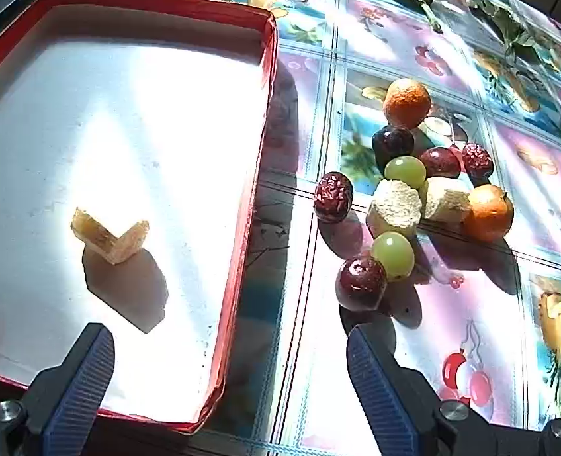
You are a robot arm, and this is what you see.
### Quick one: depth of the spot at pixel (493, 189)? (in inches)
8.9 inches

### farther from camera: the spot at pixel (395, 95) than the spot at pixel (120, 228)? Reply YES or NO.
YES

### I need to know which is nearer the camera, the spot at pixel (326, 300) or the spot at pixel (176, 406).
the spot at pixel (176, 406)

### Guess how far the spot at pixel (501, 400) is from the lens. (in inches)
7.3 inches

### Tell me the distance from the camera to the spot at pixel (458, 250). (in inches)
9.2 inches

